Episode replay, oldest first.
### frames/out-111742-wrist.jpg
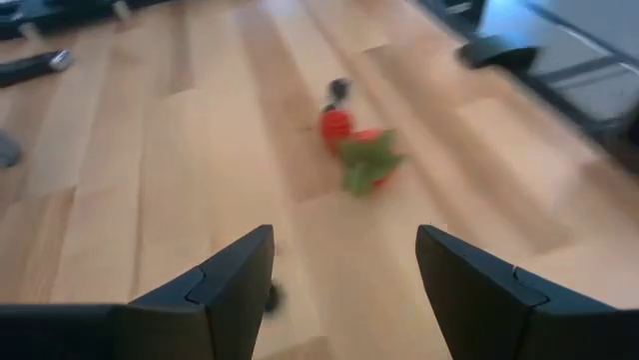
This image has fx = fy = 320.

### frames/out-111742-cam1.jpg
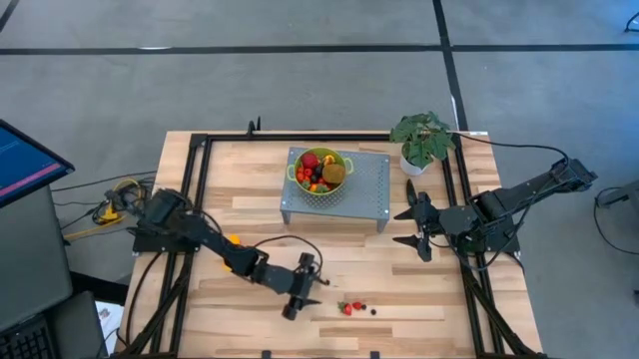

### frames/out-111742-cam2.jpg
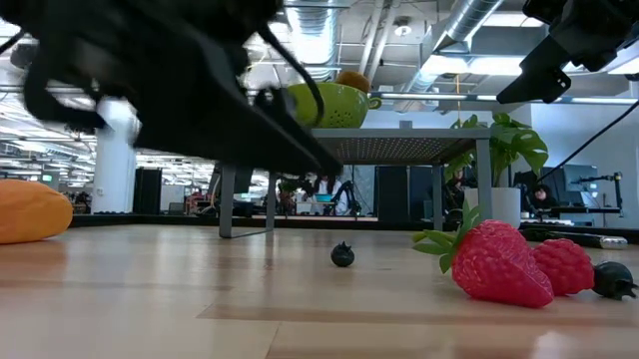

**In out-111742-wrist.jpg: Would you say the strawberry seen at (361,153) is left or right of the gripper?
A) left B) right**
B

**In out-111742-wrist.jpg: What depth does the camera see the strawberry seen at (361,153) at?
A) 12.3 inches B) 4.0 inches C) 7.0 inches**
C

